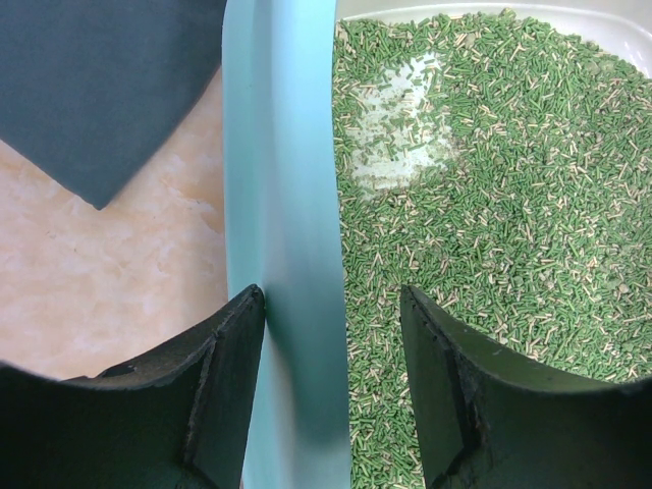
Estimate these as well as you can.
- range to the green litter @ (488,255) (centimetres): 25.6
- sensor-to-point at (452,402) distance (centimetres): 8.5
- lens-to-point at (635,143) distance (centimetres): 27.8
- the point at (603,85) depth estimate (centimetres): 28.1
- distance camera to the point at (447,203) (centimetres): 26.7
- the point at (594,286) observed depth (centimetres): 27.1
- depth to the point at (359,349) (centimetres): 25.4
